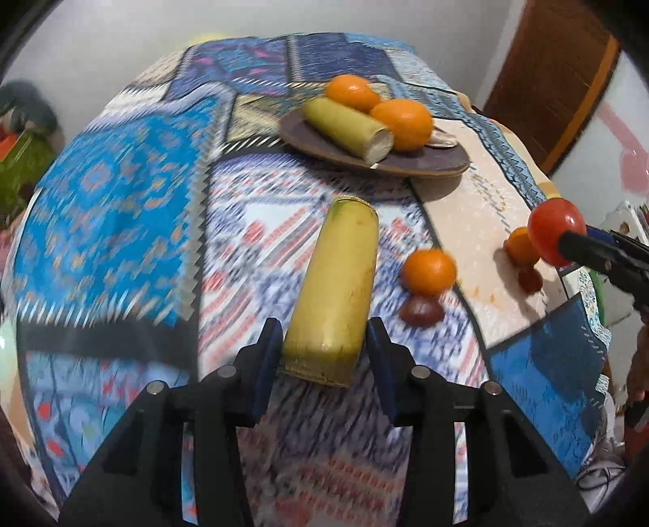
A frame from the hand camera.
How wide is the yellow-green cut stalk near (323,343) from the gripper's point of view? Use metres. Close to 0.036 m.
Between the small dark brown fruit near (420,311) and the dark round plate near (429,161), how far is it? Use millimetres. Around 156 mm.
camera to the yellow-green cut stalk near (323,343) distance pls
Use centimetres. It's about 10.6 cm away.
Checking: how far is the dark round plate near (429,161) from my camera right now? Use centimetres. The dark round plate near (429,161) sits about 21.4 cm away.
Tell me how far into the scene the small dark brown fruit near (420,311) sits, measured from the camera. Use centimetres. It's about 13.4 cm away.
